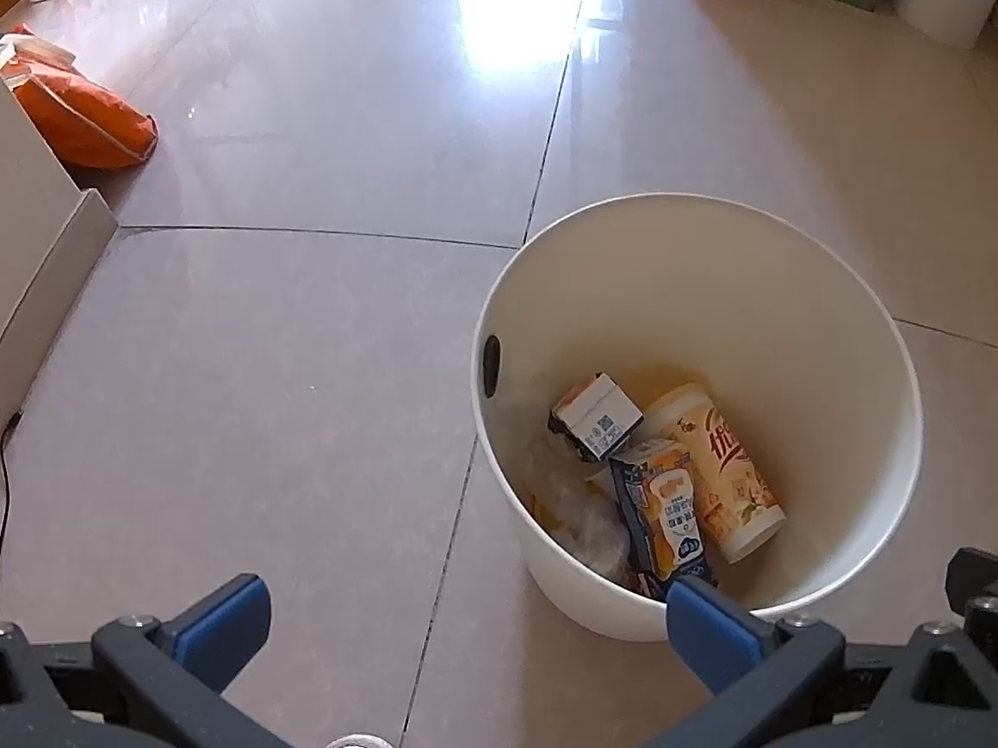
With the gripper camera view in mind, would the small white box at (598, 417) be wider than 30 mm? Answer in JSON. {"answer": true}
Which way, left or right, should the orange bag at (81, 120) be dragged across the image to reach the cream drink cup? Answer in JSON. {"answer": "right"}
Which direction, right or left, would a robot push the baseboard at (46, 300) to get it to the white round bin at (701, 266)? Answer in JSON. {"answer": "right"}
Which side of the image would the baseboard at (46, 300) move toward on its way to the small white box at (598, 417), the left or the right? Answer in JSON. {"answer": "right"}
